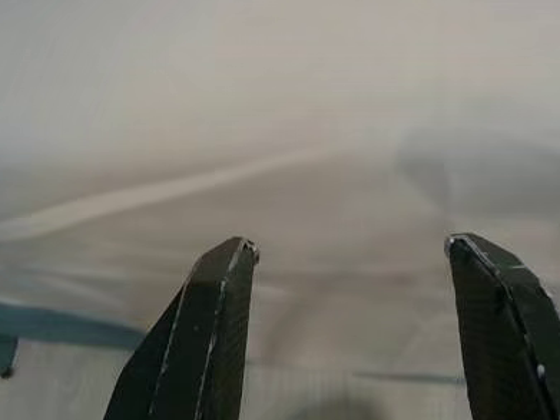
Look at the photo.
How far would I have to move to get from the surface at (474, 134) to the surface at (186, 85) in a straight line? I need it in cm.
Around 8.7 centimeters.

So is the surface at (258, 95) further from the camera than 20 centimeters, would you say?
nope

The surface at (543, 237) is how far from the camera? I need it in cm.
That's 14.7 centimeters.

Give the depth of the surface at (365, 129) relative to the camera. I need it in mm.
Depth: 154 millimeters.

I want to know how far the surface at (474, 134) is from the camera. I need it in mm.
Roughly 142 millimeters.

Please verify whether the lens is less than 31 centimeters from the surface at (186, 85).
yep

